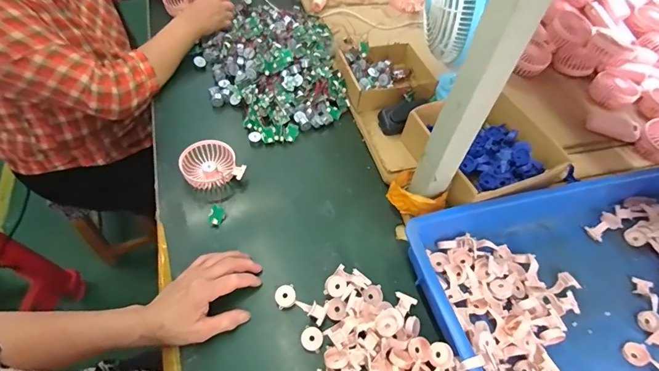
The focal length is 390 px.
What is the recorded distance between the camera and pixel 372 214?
632 millimetres

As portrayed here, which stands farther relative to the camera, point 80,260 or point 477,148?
point 80,260

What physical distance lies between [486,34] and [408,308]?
35.3 centimetres

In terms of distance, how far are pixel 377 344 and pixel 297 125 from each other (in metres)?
0.410

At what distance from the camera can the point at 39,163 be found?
0.831 meters

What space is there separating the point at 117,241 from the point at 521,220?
46.97 inches

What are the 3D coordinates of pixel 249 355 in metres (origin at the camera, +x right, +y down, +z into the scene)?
(-0.102, 0.218, 0.497)

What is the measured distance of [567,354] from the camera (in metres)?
0.523

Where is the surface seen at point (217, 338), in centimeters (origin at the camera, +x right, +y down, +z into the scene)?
(-14.7, 20.1, 50.7)

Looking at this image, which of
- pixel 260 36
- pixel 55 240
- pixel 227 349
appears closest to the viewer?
pixel 227 349

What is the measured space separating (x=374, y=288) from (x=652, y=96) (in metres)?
0.726

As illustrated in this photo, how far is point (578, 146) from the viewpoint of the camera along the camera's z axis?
2.433ft

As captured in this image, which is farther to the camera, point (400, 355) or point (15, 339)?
point (400, 355)

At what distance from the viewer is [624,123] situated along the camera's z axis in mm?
751

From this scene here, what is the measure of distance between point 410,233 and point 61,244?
975 millimetres

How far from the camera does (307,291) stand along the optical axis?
54.8cm

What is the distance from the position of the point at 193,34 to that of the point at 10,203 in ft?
3.121

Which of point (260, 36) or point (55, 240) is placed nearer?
point (260, 36)

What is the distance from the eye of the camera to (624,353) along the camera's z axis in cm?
52.1

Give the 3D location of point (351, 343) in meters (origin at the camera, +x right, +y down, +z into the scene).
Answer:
(0.028, 0.197, 0.483)

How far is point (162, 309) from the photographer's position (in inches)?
18.79

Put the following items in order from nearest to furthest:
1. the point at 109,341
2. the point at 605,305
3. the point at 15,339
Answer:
the point at 15,339, the point at 109,341, the point at 605,305

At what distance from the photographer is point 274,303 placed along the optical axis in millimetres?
531
